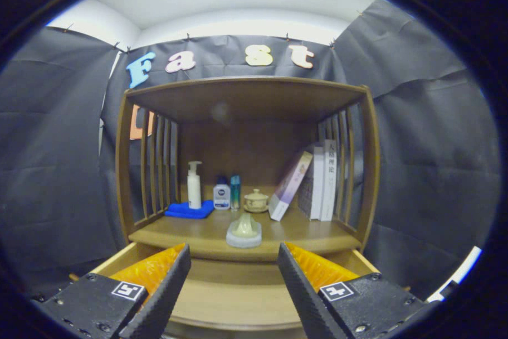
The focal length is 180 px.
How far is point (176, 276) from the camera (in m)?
0.10
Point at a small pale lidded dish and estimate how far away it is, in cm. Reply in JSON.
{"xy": [244, 231], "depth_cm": 34.3}
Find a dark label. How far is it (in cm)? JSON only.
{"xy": [221, 196], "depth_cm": 62.5}
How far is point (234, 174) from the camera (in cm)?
65.6
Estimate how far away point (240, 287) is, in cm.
31.2
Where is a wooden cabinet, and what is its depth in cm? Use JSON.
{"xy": [246, 91], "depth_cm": 36.0}
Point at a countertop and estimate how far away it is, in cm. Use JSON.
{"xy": [209, 232], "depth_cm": 41.9}
